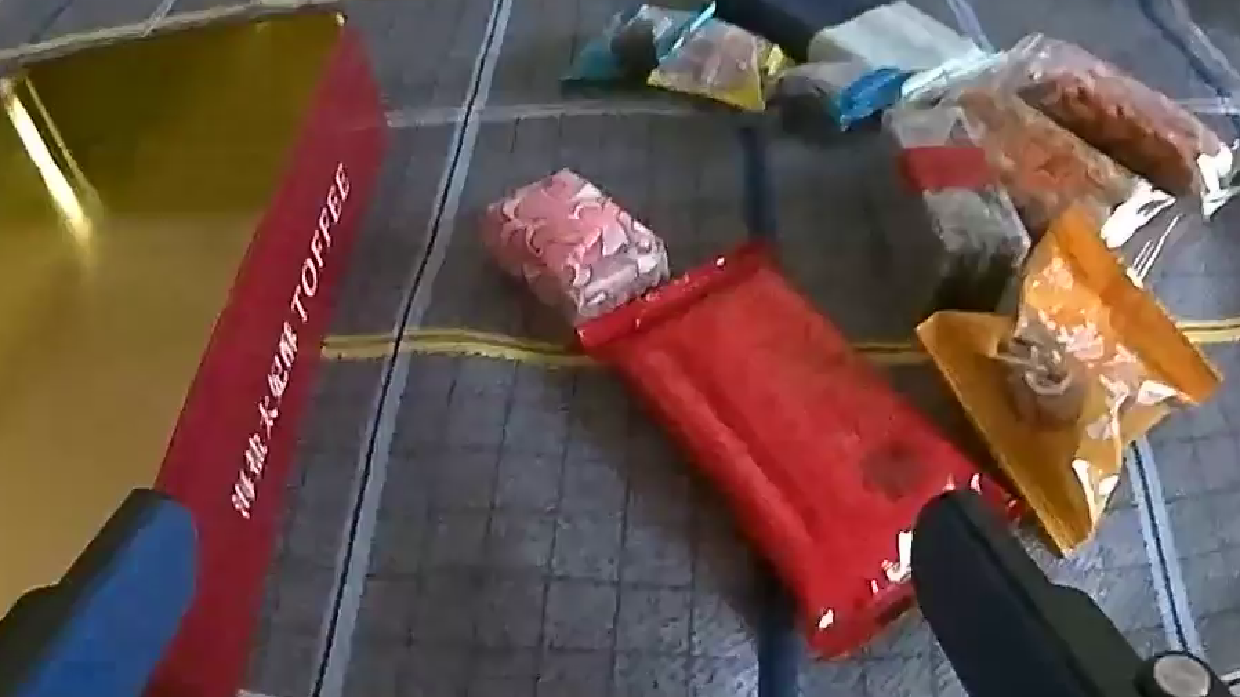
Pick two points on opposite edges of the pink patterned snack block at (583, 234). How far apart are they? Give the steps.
Actual size: about 3.5 cm
Edge pixels: (534, 294), (611, 201)
Size in the image = sqrt((611 - 534)^2 + (294 - 201)^2) = 121 px
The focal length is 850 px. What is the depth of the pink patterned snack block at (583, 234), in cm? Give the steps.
Depth = focal length * actual size / size in the image = 850 * 3.5 / 121 = 24.6 cm
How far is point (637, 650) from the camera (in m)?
0.171
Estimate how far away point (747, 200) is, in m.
0.267
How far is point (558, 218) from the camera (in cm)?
23.8
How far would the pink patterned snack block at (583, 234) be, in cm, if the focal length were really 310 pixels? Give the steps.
Depth = focal length * actual size / size in the image = 310 * 3.5 / 121 = 9.0 cm
